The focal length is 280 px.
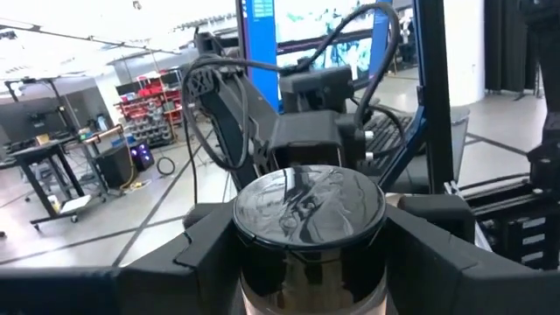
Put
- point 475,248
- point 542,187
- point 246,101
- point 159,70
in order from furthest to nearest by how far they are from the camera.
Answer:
point 159,70, point 542,187, point 246,101, point 475,248

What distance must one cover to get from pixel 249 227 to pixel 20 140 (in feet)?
14.197

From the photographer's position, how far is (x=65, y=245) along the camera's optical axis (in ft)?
9.483

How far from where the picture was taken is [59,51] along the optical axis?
445.1cm

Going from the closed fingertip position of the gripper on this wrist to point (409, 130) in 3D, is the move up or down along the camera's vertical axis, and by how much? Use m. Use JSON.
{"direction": "up", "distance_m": 0.073}

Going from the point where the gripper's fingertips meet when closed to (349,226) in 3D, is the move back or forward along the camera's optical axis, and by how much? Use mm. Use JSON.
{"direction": "back", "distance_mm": 33}

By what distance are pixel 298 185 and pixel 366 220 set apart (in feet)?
0.085

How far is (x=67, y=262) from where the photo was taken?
2562 mm

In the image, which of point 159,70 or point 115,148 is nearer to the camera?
point 115,148

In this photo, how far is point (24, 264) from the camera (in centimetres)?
270.4

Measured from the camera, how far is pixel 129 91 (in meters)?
5.162

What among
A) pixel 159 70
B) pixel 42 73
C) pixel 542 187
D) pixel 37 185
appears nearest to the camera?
pixel 542 187

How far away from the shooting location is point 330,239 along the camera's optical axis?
72 millimetres

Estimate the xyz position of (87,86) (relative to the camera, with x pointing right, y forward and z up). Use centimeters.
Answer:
(-332.0, 479.0, 126.6)

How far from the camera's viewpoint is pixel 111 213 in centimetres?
342.1

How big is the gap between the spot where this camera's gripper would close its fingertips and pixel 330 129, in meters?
0.086

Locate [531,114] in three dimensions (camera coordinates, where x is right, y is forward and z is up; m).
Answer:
(3.027, 3.404, 0.560)

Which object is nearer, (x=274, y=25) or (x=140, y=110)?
(x=274, y=25)

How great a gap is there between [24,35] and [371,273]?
231.38 inches

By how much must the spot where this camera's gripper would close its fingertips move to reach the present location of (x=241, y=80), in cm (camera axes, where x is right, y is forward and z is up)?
(-6.7, 28.9, 13.2)

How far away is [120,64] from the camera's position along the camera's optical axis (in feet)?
16.512

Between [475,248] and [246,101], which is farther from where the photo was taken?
[246,101]

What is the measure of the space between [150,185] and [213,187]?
118.5cm

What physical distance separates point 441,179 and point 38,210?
5.219m

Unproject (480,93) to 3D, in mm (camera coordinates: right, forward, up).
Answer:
(3001, 4242, 1015)

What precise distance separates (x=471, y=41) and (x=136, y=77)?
5.496m

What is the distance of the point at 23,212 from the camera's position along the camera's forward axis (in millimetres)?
4101
